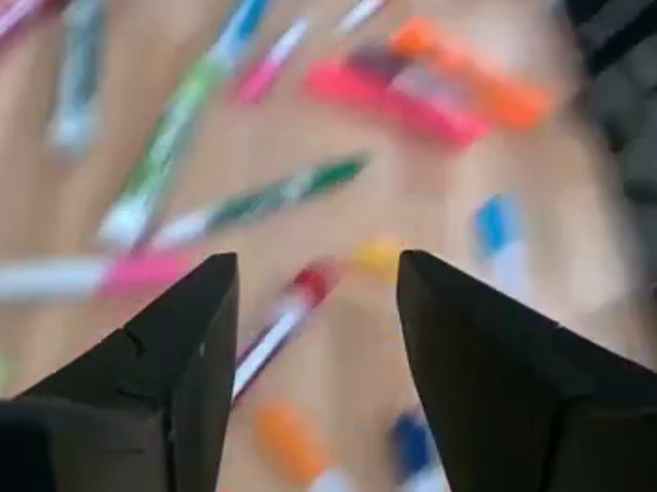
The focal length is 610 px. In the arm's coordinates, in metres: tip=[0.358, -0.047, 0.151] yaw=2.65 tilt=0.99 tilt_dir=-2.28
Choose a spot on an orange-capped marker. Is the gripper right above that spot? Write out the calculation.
Orange-capped marker: pixel (512, 99)
Spot straight below the gripper: (163, 454)
Error right in the picture ~ 0.227 m
Error up in the picture ~ 0.249 m
Picture right, in the arm's axes = (cos(yaw), sin(yaw)) = (cos(2.65), sin(2.65)) = (-0.882, 0.472)
Picture up, in the arm's axes = (-sin(yaw), cos(yaw)) = (-0.472, -0.882)
Move = error right * picture right + error up * picture up = 0.227 * (-0.882, 0.472) + 0.249 * (-0.472, -0.882) = (-0.318, -0.112) m
New position = tip + move = (0.358, -0.047) + (-0.318, -0.112) = (0.040, -0.159) m
Length of the move = sqrt((-0.318)**2 + (-0.112)**2) = 0.337 m
Lined up (within 0.02 m)? 0.337 >= 0.02, so no
